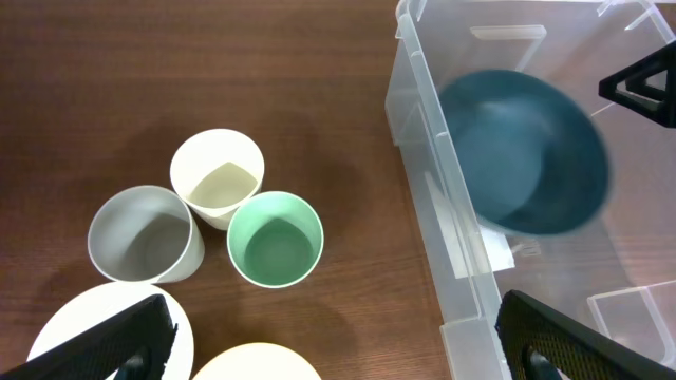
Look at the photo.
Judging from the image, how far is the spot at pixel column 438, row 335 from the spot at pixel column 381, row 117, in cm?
25.6 centimetres
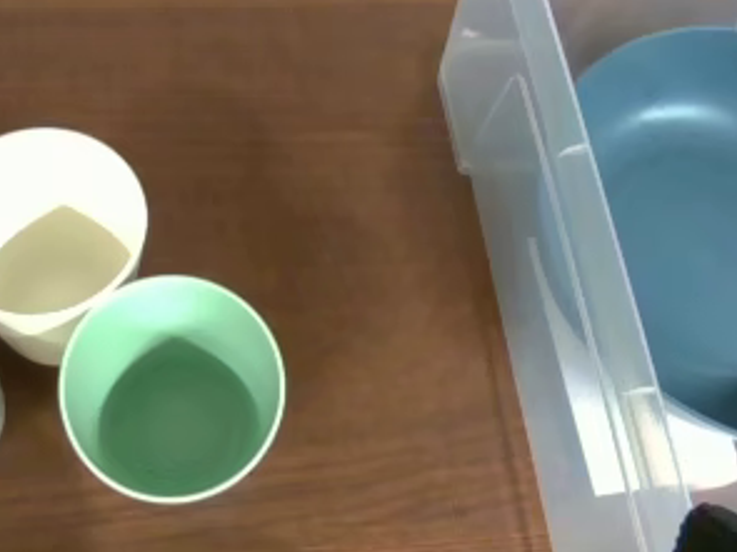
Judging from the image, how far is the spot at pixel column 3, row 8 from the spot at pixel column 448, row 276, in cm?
27.1 centimetres
